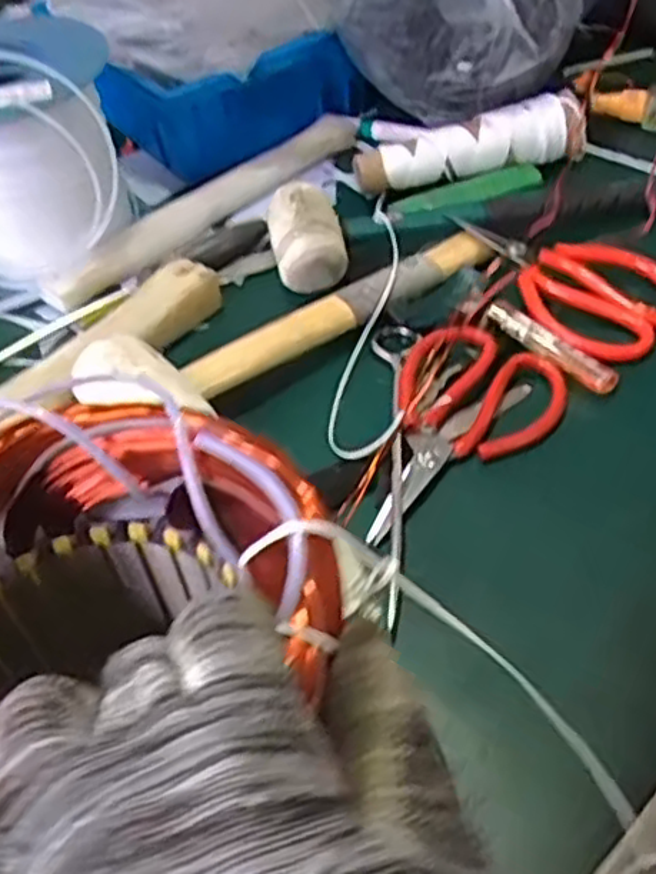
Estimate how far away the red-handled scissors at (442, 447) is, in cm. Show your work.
Edge pixels: (399, 355), (397, 560)
Real size across the view ≈ 11.3 cm
Size in the image = sqrt((399 - 397)^2 + (560 - 355)^2) = 205 px
Focal length ≈ 840 px
Distance = focal length * real size / size in the image = 840 * 11.3 / 205 = 46.3 cm
